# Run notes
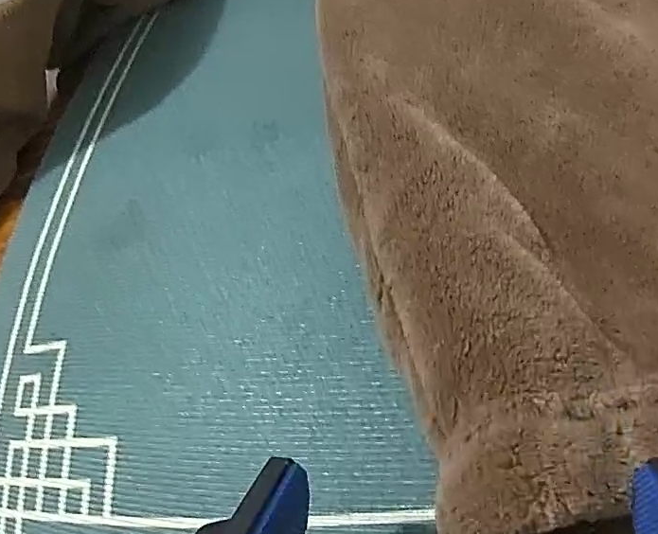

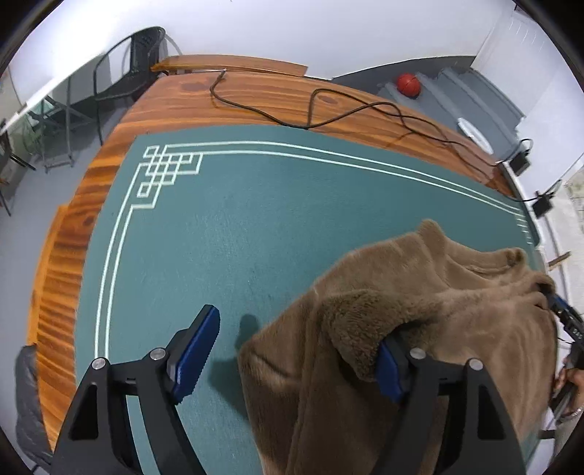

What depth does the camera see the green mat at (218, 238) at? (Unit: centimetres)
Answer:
Approx. 17.0 centimeters.
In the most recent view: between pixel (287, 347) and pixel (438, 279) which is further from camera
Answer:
Pixel (438, 279).
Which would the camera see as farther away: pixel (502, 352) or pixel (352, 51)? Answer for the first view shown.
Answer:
Pixel (352, 51).
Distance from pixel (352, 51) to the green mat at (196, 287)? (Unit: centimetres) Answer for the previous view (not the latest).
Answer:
Approx. 11.0 centimeters.
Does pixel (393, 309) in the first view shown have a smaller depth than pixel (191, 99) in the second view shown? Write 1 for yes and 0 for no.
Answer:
1
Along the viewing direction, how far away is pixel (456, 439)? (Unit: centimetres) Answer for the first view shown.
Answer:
Approx. 12.7 centimeters.
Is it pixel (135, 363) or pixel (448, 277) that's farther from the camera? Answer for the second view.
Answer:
Pixel (448, 277).
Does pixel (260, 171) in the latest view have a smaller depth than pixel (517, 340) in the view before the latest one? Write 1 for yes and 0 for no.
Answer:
0
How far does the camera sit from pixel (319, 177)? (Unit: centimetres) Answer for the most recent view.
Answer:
Approx. 21.0 centimeters.
